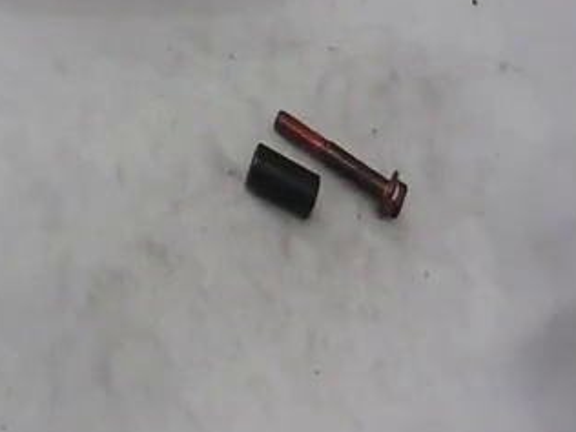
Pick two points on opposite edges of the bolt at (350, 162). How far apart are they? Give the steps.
Real size ≈ 6.1 cm
Opposite edges: (286, 111), (401, 203)
Size in the image = √((401 − 286)² + (203 − 111)²) = 147 px
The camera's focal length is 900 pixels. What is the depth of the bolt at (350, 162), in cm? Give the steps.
Depth = focal length × real size ÷ size in the image = 900 × 6.1 ÷ 147 = 37.3 cm
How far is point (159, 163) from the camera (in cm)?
35.2
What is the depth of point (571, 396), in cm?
37.6
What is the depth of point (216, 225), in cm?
34.9
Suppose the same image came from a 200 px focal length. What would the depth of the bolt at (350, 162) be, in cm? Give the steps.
Depth = focal length × real size ÷ size in the image = 200 × 6.1 ÷ 147 = 8.3 cm
